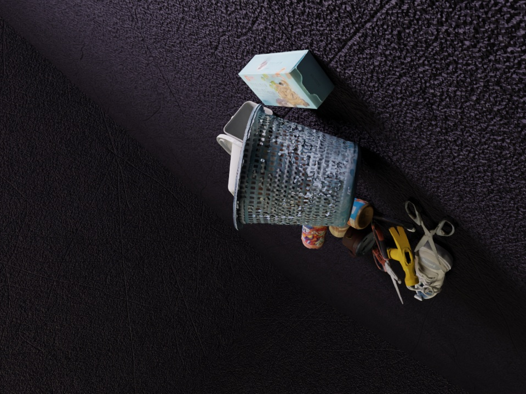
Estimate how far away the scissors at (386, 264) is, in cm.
117.7
